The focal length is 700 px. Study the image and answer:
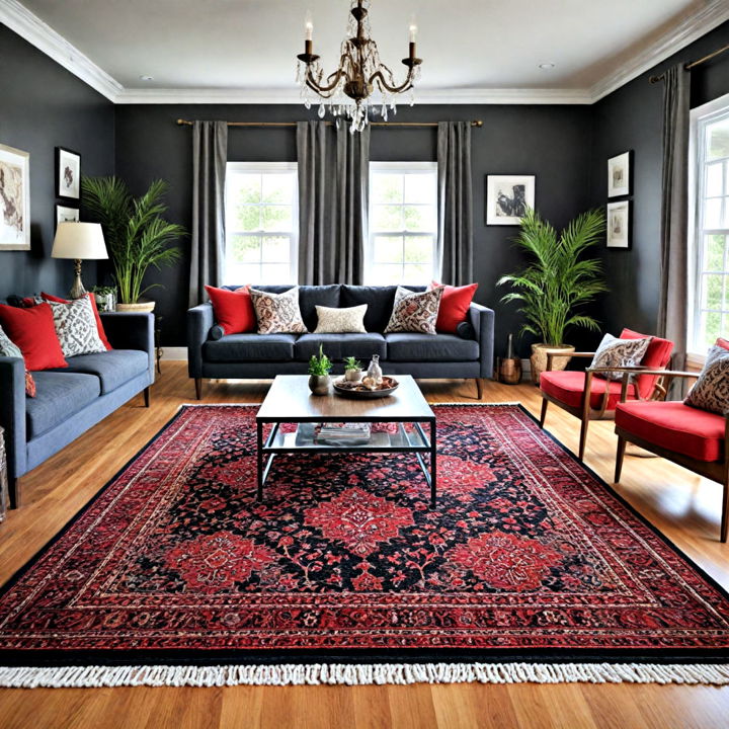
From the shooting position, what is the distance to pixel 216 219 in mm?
7086

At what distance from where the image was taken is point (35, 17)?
16.1 feet

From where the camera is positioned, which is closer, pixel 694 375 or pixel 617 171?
pixel 694 375

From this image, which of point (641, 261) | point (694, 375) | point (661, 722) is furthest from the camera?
point (641, 261)

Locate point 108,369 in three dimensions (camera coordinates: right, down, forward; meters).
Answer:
(-1.63, 0.03, 4.45)

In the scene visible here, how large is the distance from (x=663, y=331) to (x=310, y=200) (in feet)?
11.9

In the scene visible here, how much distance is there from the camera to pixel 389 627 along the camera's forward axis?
2.22 meters

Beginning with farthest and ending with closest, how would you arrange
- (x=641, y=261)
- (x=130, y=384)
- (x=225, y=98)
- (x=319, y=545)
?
(x=225, y=98) > (x=641, y=261) > (x=130, y=384) > (x=319, y=545)

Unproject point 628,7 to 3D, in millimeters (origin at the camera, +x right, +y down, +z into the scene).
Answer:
(1753, -2372, 4645)

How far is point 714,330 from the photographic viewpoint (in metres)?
4.91

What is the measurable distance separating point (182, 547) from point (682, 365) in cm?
371

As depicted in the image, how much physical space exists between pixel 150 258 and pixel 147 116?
1.49 meters

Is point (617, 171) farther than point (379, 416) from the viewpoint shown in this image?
Yes

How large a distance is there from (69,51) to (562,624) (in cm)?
562

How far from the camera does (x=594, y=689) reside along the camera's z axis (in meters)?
1.93

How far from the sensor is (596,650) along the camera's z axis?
2094 millimetres

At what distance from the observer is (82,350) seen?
4754 millimetres

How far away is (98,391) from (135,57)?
3.22 meters

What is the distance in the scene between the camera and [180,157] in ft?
23.5

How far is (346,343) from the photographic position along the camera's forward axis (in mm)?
5793

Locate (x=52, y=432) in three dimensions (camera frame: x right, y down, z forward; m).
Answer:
(-1.57, 0.34, 3.52)

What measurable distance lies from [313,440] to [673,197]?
3.27m

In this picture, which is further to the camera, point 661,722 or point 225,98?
point 225,98
